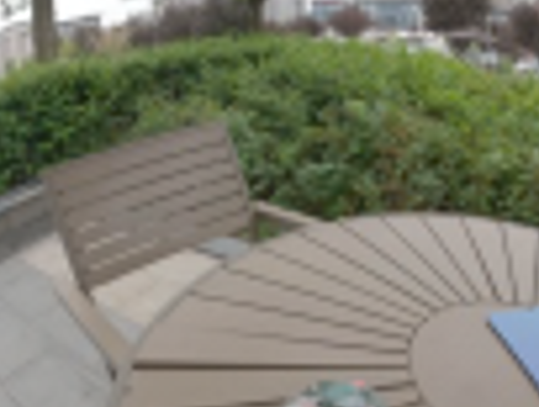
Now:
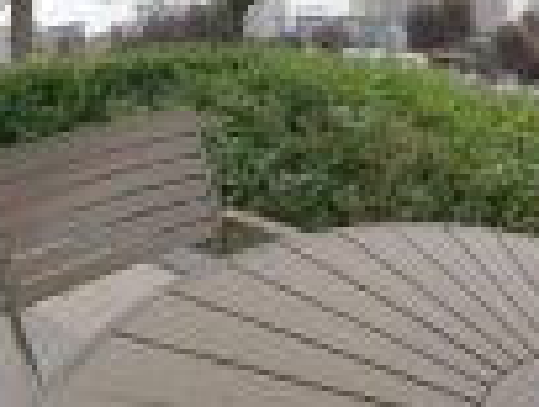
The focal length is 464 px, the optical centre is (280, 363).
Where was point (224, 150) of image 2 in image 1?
[251, 145]
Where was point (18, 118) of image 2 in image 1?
[51, 118]
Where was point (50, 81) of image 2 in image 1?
[80, 82]
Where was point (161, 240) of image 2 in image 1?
[201, 231]
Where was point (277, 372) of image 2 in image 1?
[293, 314]
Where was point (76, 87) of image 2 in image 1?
[106, 86]
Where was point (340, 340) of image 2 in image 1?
[334, 296]
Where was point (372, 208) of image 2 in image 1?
[387, 194]
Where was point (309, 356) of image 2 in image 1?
[313, 305]
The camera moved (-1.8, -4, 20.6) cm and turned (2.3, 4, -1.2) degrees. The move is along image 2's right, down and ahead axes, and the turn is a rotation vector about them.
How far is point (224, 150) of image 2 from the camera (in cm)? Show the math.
In image 1: (251, 145)
Lens distortion: too large to triangulate
Depth ≈ 213.7 cm
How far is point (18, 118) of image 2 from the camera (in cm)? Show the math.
In image 1: (51, 118)
Lens distortion: too large to triangulate
Depth ≈ 238.1 cm
